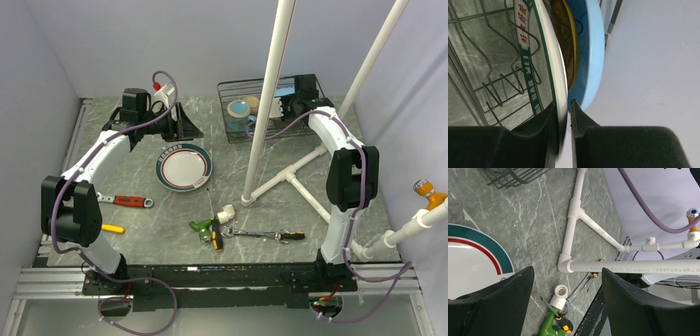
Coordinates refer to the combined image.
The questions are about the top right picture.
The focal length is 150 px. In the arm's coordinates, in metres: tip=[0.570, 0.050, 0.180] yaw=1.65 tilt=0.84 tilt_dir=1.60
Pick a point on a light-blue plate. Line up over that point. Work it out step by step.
Light-blue plate: pixel (592, 52)
Where the gripper would land: (481, 36)
Gap right in the picture ≈ 0.051 m
Gap up in the picture ≈ 0.026 m (measured in the arm's xy plane; from this camera angle, the point appears below the landing spot)
Picture right, in the arm's axes = (cos(yaw), sin(yaw)) = (cos(1.65), sin(1.65)) = (-0.079, 0.997)
Picture up, in the arm's axes = (-sin(yaw), cos(yaw)) = (-0.997, -0.079)
Move = gap right × picture right + gap up × picture up = 0.051 × (-0.079, 0.997) + 0.026 × (-0.997, -0.079) = (-0.030, 0.049) m
Goal = tip + move = (0.570, 0.050) + (-0.030, 0.049) = (0.540, 0.099) m
Distance to move = √((-0.030)² + 0.049²) = 0.057 m
Already lined up (within 0.02 m)? 0.057 ≥ 0.02, so no
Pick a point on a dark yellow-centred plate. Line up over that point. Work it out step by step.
Dark yellow-centred plate: pixel (569, 45)
Where the gripper would land: (481, 36)
Gap right in the picture ≈ 0.057 m
Gap up in the picture ≈ 0.012 m (measured in the arm's xy plane; from this camera angle, the point appears below the landing spot)
Picture right, in the arm's axes = (cos(yaw), sin(yaw)) = (cos(1.65), sin(1.65)) = (-0.079, 0.997)
Picture up, in the arm's axes = (-sin(yaw), cos(yaw)) = (-0.997, -0.079)
Move = gap right × picture right + gap up × picture up = 0.057 × (-0.079, 0.997) + 0.012 × (-0.997, -0.079) = (-0.016, 0.056) m
Goal = tip + move = (0.570, 0.050) + (-0.016, 0.056) = (0.554, 0.106) m
Distance to move = √((-0.016)² + 0.056²) = 0.058 m
Already lined up (within 0.02 m)? 0.058 ≥ 0.02, so no
